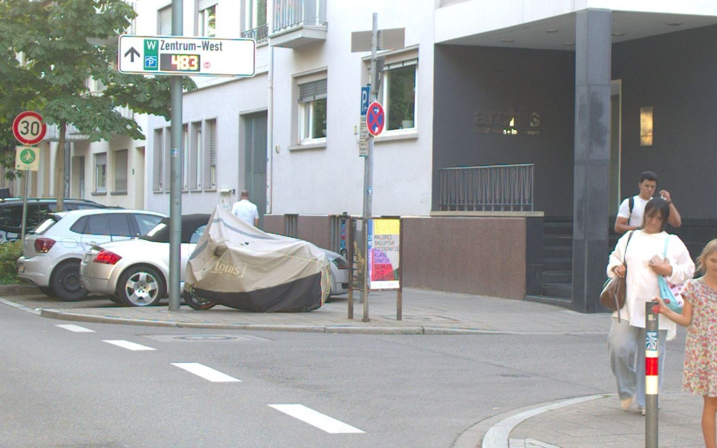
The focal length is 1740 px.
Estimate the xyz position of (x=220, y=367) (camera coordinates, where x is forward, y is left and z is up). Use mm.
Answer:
(15188, 1205, -1245)

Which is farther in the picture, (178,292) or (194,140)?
(194,140)

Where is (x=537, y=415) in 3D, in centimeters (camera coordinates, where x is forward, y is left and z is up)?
(1236, -127, -135)

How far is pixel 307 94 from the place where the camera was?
35.5 metres

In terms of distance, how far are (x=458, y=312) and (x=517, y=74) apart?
6940 mm

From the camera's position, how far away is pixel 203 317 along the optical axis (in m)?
21.7

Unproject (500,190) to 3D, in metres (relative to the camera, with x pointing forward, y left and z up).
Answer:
(26.63, -2.17, 0.51)

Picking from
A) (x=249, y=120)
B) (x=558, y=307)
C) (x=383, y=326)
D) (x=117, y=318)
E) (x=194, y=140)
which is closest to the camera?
(x=383, y=326)

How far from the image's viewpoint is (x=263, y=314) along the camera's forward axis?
22.6m

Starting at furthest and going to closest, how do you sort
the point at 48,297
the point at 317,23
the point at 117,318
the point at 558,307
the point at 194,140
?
the point at 194,140 → the point at 317,23 → the point at 48,297 → the point at 558,307 → the point at 117,318

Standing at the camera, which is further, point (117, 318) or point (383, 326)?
point (117, 318)

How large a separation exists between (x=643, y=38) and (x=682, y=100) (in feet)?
4.51

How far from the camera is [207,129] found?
43.6 meters

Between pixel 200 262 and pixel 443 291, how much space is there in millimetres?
4624

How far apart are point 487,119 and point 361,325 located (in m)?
8.68

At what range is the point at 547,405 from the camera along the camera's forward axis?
42.8ft

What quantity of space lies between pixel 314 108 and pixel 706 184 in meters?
11.7

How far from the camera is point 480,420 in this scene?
12075mm

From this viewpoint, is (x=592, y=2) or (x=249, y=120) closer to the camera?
(x=592, y=2)

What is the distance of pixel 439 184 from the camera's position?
93.6ft

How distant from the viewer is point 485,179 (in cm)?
2717

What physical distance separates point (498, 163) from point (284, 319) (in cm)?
806

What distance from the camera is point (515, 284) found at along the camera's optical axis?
84.3 feet
